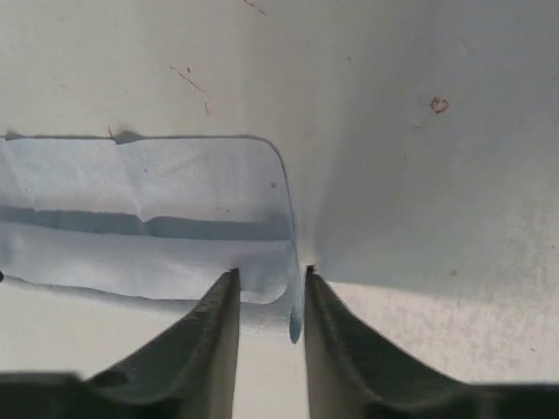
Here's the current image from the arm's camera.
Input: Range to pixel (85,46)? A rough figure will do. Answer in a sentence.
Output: The image puts pixel (85,46) at a depth of 155 millimetres.
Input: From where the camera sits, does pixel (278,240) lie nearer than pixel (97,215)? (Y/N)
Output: Y
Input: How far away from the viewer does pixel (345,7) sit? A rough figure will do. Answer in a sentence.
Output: From the viewpoint of this photo, pixel (345,7) is 120 millimetres away.
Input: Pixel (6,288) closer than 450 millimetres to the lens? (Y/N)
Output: Y
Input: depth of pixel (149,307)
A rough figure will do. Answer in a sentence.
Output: The distance between the lens and pixel (149,307) is 195 millimetres.
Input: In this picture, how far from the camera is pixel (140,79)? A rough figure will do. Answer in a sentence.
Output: From the viewpoint of this photo, pixel (140,79) is 152 millimetres away.
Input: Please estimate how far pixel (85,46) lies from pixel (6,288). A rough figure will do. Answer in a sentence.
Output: A straight line from pixel (85,46) to pixel (6,288) would be 135 millimetres long.
